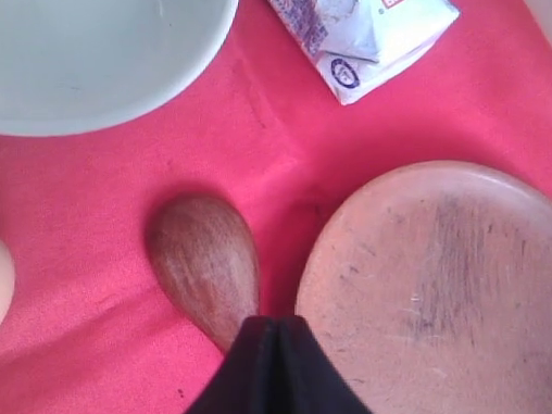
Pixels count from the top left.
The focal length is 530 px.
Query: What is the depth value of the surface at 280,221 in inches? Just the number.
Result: 8.6
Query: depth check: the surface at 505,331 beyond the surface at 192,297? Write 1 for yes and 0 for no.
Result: 1
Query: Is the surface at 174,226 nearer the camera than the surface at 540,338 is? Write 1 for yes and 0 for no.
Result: 1
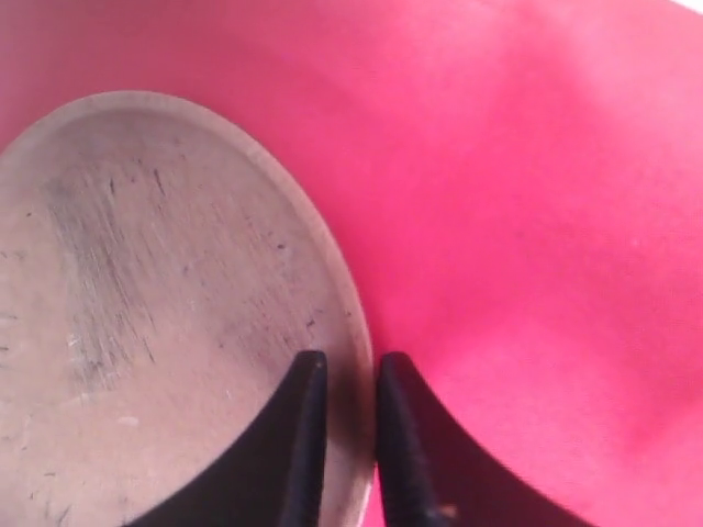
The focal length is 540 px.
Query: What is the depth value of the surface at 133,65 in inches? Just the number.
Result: 5.7
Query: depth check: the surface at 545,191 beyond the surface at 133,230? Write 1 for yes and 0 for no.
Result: 0
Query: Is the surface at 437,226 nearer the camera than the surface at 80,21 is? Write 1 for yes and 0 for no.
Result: 1
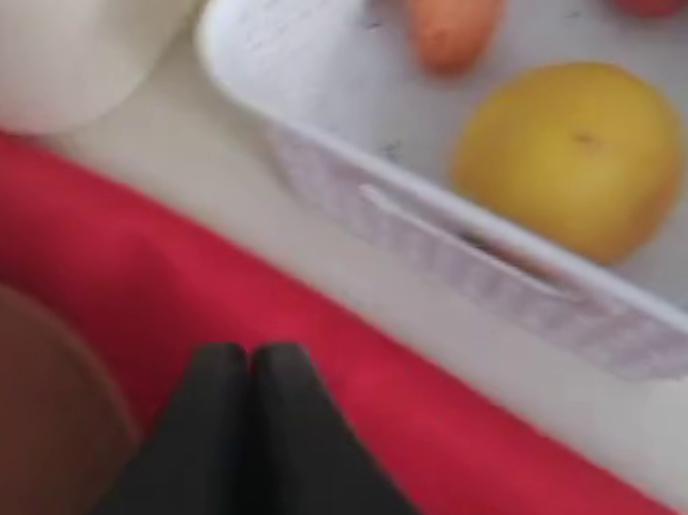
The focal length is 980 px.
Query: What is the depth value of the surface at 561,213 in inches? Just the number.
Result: 9.6
